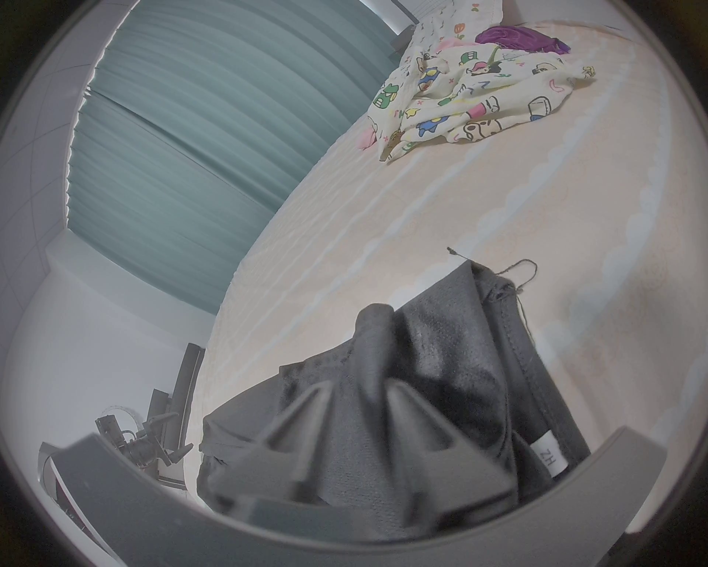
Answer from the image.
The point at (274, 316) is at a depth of 29.9 centimetres.
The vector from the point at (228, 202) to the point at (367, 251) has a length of 166.5 centimetres.
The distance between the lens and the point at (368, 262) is 18.6 centimetres.
